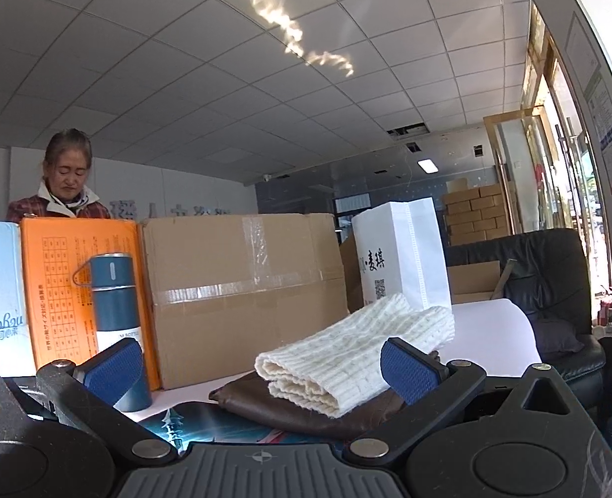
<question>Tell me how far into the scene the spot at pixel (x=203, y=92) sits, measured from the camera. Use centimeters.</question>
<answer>Approximately 306.2 centimeters</answer>
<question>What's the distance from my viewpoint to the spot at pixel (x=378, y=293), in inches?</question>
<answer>Approximately 28.9 inches</answer>
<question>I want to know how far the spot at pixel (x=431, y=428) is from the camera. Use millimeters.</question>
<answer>Approximately 65 millimeters</answer>
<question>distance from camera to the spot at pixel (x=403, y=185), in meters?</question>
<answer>Approximately 6.289 meters</answer>
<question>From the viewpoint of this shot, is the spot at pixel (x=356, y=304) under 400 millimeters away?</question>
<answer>No</answer>
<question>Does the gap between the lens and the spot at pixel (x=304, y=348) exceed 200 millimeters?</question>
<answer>Yes</answer>
